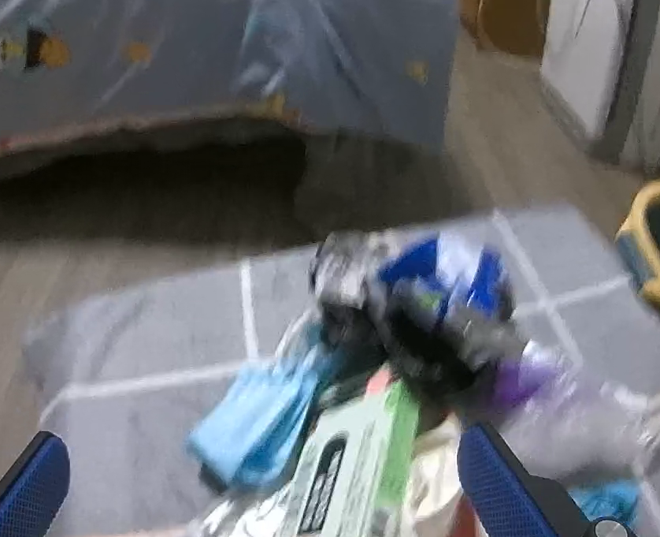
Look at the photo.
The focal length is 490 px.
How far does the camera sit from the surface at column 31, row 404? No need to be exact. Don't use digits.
Fifty-five centimetres
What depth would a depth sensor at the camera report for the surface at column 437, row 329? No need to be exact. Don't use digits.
Twenty-seven centimetres
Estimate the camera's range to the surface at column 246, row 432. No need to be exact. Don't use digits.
Twenty-seven centimetres
